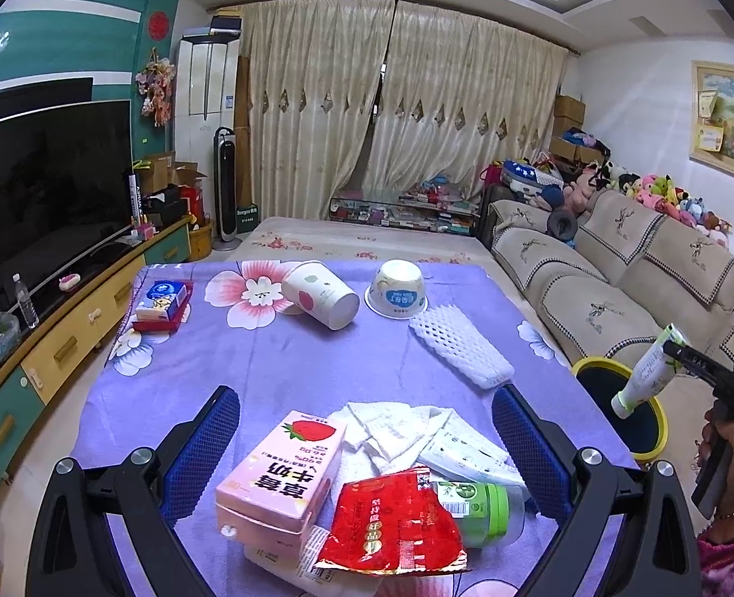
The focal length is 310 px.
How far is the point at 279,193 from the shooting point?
8.801ft

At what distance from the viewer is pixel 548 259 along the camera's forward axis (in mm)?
1500

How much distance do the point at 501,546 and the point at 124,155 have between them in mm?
2196

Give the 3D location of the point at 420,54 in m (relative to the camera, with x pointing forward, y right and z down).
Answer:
(2.064, 0.471, -2.098)

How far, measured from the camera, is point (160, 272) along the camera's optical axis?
41.9 cm

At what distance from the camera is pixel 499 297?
19.50 inches

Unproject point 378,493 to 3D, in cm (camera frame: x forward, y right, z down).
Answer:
(18.3, 0.8, 13.2)

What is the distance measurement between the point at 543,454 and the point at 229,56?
2.791 m

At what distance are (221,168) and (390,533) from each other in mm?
2408

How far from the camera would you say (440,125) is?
240.5cm

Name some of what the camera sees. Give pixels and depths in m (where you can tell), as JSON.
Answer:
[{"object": "pink strawberry milk carton", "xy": [284, 473], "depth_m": 0.152}, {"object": "upturned bowl-shaped cup", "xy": [398, 290], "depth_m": 0.415}, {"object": "white foam fruit net", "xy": [456, 346]}, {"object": "red foil wrapper", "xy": [395, 524], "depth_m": 0.150}, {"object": "tipped paper cup", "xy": [319, 300], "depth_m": 0.368}]

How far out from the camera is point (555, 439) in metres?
0.072

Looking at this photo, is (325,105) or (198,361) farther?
(325,105)

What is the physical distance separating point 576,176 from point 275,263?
8.386 feet

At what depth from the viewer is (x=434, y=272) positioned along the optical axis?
523 millimetres

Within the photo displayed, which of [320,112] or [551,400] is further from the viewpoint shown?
[320,112]

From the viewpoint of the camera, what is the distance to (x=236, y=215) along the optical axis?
2493mm

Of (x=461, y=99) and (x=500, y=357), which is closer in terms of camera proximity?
(x=500, y=357)
